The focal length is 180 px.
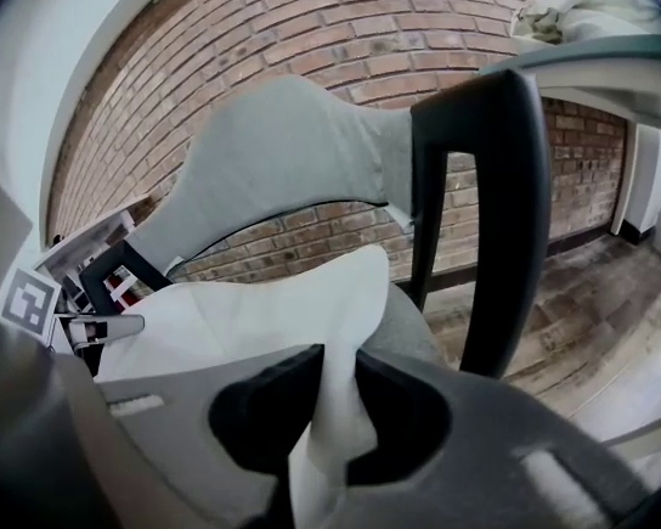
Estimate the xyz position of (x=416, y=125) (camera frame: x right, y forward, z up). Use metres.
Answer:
(0.068, 0.117, 0.110)

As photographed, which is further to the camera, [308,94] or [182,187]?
[182,187]

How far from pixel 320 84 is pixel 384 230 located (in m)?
0.47

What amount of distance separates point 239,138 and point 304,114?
5.45 inches

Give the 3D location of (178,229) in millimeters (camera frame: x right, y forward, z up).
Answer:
(-308, 305, 68)

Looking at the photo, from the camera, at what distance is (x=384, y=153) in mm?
179

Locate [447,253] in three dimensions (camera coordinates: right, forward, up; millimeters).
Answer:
(439, 622, 38)

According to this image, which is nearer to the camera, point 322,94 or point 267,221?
point 322,94

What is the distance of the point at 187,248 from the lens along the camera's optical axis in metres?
0.33

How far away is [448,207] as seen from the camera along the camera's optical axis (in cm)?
52.0

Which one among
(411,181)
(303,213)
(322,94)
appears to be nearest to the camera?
(411,181)

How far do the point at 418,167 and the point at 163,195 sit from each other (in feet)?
2.78

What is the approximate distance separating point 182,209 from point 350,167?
0.34 meters

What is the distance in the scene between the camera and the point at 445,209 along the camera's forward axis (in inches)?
20.71

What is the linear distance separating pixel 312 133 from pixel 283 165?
0.268 ft

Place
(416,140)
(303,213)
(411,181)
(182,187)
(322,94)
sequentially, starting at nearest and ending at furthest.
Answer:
(416,140)
(411,181)
(322,94)
(182,187)
(303,213)

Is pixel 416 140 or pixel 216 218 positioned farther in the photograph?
pixel 216 218

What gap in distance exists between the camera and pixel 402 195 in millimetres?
185

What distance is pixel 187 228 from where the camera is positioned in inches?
12.52

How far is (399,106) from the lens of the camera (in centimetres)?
37.0

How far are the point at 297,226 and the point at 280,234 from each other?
0.229ft

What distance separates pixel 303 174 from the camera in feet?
0.98

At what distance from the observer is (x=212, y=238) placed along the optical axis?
35.2cm
